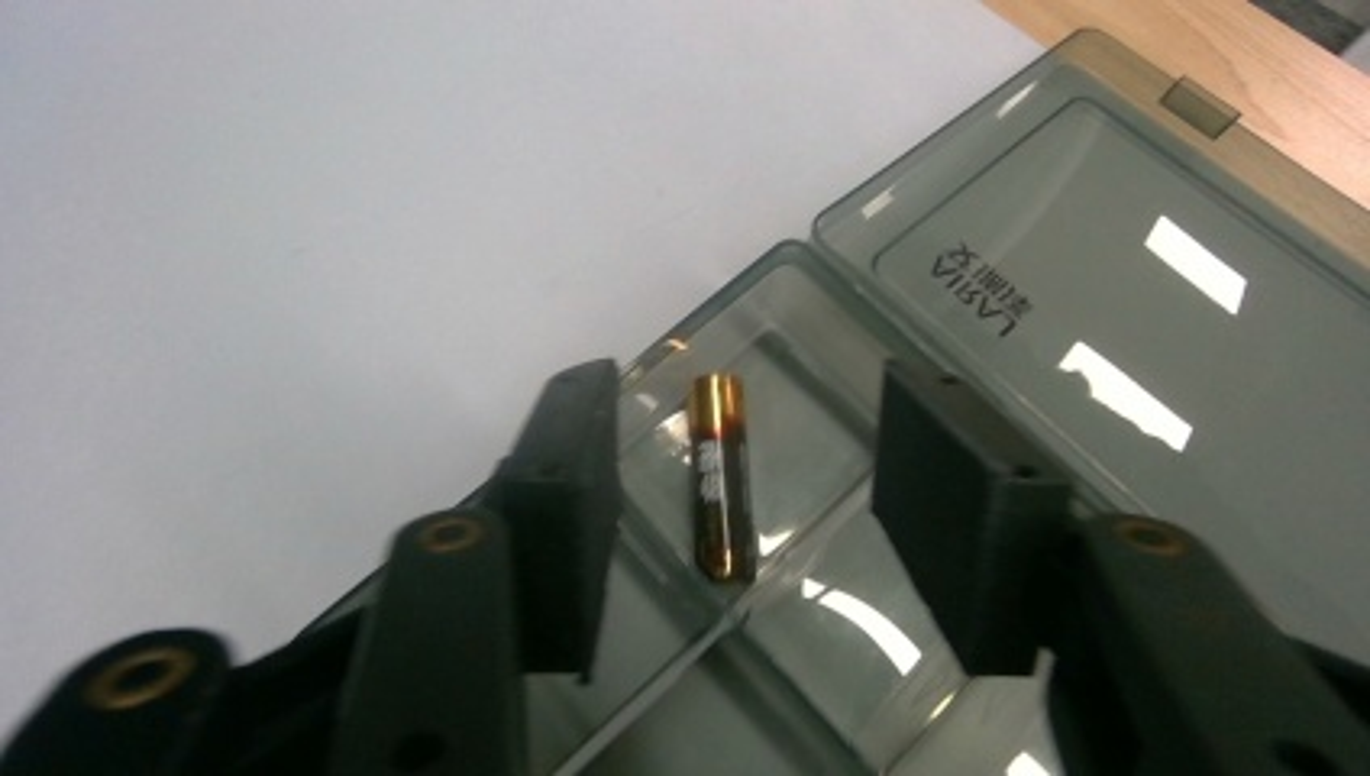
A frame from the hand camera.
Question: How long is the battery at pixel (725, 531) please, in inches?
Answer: 1.9 in.

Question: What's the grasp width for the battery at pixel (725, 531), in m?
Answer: 0.012 m.

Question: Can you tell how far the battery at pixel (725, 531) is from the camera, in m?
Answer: 0.159 m.

